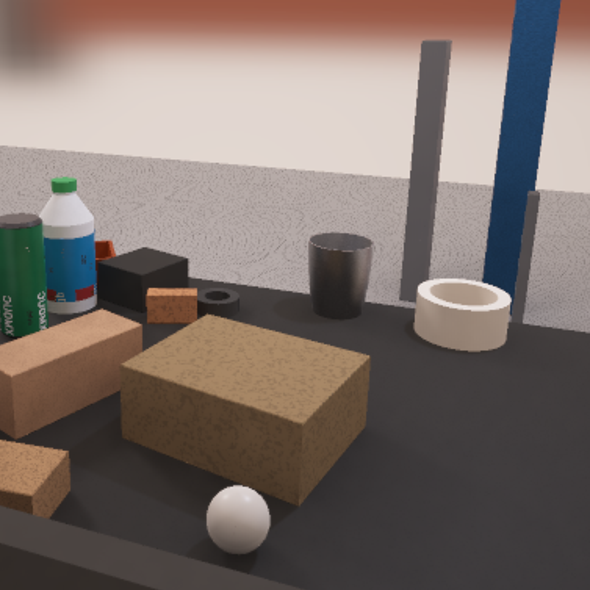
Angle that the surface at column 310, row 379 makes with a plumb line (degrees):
90
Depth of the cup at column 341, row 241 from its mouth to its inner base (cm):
8
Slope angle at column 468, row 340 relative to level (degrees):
90
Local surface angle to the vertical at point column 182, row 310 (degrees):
0
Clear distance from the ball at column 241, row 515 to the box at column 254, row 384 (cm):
4
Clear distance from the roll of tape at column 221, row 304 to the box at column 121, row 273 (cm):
4
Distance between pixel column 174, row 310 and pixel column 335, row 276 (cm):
19
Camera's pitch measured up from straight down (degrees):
69
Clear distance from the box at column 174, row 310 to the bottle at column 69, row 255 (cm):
8
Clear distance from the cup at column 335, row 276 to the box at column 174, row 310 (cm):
14
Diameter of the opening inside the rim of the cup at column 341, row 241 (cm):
8
